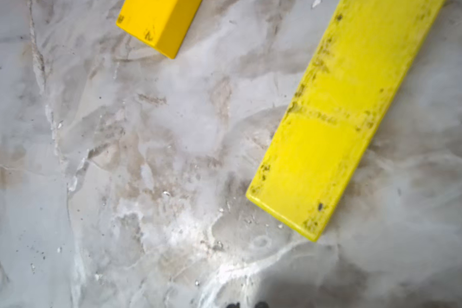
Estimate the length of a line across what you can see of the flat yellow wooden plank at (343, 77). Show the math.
Real size ≈ 2.8 cm
Edges: (310, 61), (390, 102)
Size in pixels = √((390 − 310)² + (102 − 61)²) = 90 px
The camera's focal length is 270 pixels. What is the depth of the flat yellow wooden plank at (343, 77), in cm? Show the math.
Distance from the camera = focal length × real size / size in pixels = 270 × 2.8 / 90 = 8.4 cm
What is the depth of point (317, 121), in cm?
8.9
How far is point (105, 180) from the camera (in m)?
0.143
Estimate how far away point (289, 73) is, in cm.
10.9
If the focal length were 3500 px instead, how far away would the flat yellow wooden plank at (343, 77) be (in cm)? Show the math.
Distance from the camera = focal length × real size / size in pixels = 3500 × 2.8 / 90 = 108.9 cm
